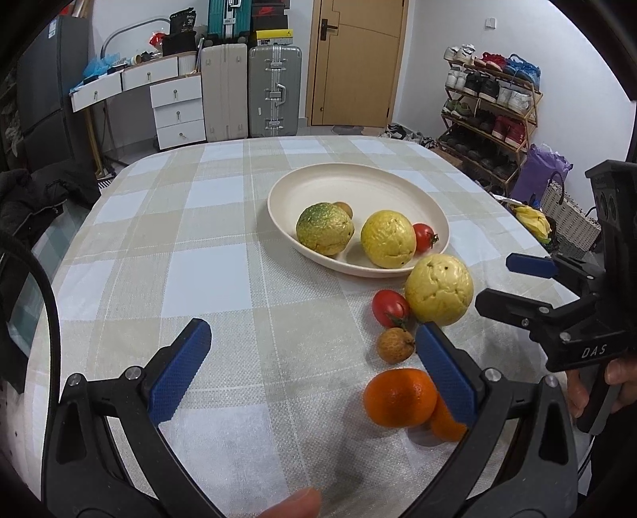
Q: so where's the brown longan relative to the camera? x, y, z please, in centimeters, axes x right, y down, z forward.
A: (5.3, 6.1, 14.1)
